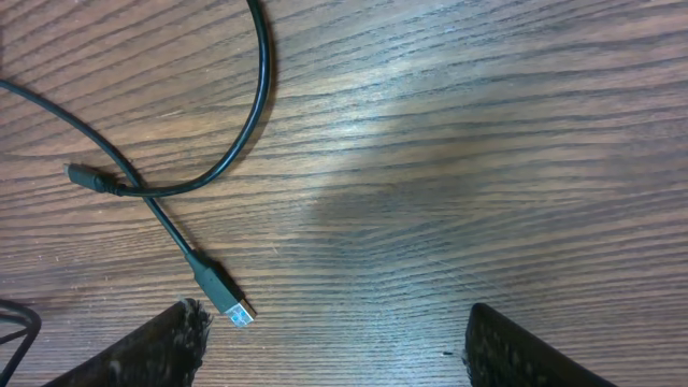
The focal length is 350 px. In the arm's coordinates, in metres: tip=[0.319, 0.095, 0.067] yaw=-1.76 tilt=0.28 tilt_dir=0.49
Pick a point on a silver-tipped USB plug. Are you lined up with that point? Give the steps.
Silver-tipped USB plug: at (225, 298)
Spot straight below the gripper: (370, 232)
Offset right in the image ≈ -0.075 m
Offset up in the image ≈ -0.040 m
Image right, in the arm's axes = (cos(yaw), sin(yaw)) = (cos(-1.76), sin(-1.76)) = (-0.188, -0.982)
Image up, in the arm's axes = (-sin(yaw), cos(yaw)) = (0.982, -0.188)
Move = offset right × image right + offset up × image up = -0.075 × (-0.188, -0.982) + (-0.040) × (0.982, -0.188) = (-0.025, 0.081) m
Target = tip + move = (0.319, 0.095) + (-0.025, 0.081) = (0.294, 0.176) m
Distance to move = √((-0.025)² + 0.081²) = 0.085 m
Lined up (within 0.02 m)? 0.085 ≥ 0.02, so no
